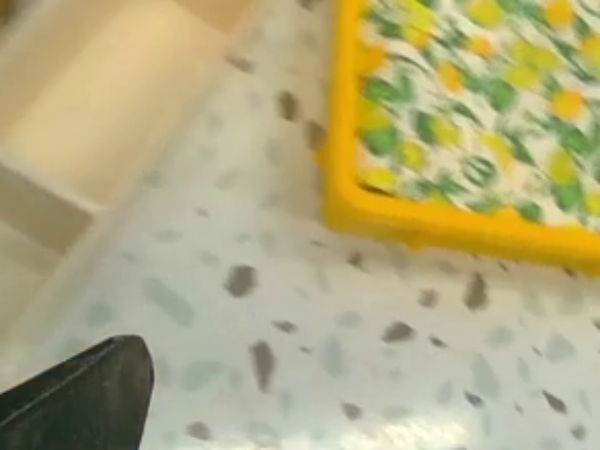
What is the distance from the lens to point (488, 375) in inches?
17.71

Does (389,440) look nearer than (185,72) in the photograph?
Yes

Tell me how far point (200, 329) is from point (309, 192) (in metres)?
0.101

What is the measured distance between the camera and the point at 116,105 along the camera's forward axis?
44.0cm

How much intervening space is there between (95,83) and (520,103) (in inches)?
9.81

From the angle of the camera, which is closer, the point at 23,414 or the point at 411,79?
the point at 23,414

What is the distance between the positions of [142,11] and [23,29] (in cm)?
11.1

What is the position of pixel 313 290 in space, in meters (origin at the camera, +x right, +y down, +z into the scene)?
(0.008, 0.035, 0.438)

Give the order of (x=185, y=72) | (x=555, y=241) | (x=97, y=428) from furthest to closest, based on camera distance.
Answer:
(x=185, y=72) → (x=555, y=241) → (x=97, y=428)

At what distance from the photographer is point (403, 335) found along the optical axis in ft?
1.456

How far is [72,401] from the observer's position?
4.75 inches

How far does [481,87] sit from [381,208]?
144 mm

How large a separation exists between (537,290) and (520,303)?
0.016 metres

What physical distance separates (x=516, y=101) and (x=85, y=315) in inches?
11.05

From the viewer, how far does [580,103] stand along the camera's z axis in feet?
1.589

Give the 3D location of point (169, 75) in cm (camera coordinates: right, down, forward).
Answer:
(-7.0, -8.3, 45.6)

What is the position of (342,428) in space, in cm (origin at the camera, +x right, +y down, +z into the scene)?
(2.3, 10.5, 41.5)

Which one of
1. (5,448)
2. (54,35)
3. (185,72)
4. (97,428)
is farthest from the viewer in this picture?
(185,72)

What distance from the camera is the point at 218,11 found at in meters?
0.464

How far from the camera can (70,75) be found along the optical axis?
43.9 cm

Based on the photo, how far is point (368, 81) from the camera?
47.1 cm

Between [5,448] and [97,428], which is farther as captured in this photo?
[97,428]

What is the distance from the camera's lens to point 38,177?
13.50 inches
